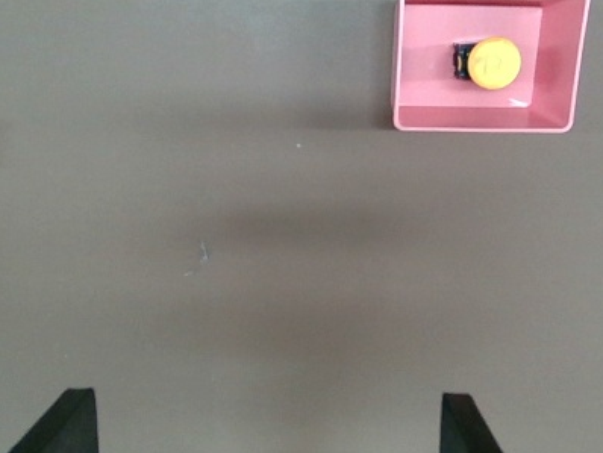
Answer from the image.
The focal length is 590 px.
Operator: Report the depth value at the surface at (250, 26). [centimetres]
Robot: It's roughly 50 centimetres from the lens.
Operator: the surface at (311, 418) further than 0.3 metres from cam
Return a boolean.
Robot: True
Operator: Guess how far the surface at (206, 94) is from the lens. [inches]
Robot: About 20 inches.
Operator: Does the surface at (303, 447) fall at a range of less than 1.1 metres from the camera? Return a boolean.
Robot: True
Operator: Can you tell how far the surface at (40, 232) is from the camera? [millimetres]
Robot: Roughly 565 millimetres from the viewpoint.
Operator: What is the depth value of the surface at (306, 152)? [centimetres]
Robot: Around 54 centimetres.
